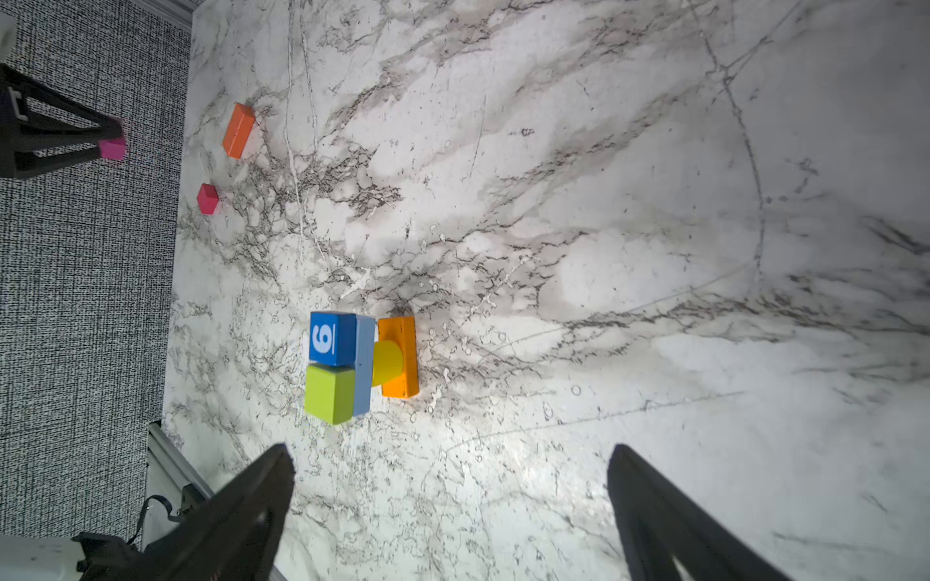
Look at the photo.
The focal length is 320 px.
the yellow-green block grip opening = 3.3 cm.
range to the yellow-green block = 19.9 cm.
